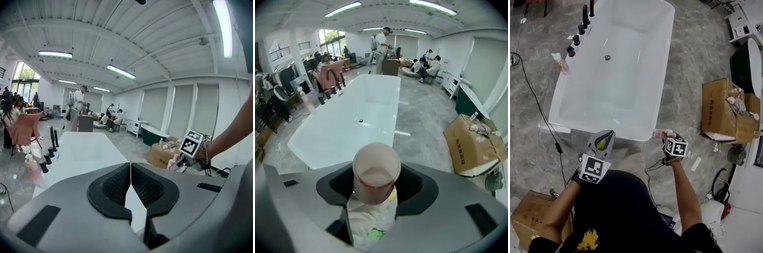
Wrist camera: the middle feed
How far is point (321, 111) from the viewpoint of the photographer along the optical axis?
58.1 cm

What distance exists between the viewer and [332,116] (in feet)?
2.341

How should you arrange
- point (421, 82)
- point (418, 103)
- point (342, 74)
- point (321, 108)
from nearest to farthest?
point (321, 108), point (342, 74), point (418, 103), point (421, 82)

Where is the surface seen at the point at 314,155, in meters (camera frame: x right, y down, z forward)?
(-0.613, 0.278, 0.521)

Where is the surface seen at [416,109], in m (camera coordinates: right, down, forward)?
(0.739, -0.353, 1.467)

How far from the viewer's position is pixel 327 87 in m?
1.481

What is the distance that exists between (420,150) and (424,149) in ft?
0.188

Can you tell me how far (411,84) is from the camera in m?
2.326

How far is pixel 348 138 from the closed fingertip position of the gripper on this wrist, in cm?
93.1

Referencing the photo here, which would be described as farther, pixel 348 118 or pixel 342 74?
pixel 348 118

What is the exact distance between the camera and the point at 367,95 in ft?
4.390

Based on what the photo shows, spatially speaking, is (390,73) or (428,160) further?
(390,73)

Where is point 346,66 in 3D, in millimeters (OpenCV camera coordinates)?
(-2157, -3779, 3667)

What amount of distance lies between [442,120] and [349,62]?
5723 mm

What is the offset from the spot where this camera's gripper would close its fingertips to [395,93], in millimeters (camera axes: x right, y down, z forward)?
(170, -412, 669)

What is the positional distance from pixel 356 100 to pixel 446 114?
1.930 m

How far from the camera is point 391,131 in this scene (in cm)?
47.4

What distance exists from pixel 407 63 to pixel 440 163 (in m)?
5.768

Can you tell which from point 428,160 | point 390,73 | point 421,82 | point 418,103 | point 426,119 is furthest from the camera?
point 421,82

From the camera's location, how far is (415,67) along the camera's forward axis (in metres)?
2.591

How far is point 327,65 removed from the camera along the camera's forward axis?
1020mm

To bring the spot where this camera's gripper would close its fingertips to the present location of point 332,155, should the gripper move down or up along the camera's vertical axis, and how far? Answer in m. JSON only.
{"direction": "down", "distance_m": 0.287}

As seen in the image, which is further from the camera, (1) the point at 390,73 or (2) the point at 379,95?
(1) the point at 390,73

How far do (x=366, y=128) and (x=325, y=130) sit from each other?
1.733ft

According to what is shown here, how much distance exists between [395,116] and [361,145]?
0.582m

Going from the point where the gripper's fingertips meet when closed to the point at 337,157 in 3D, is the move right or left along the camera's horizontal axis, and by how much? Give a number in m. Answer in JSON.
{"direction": "left", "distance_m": 0.495}

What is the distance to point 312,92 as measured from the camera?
80.57 inches
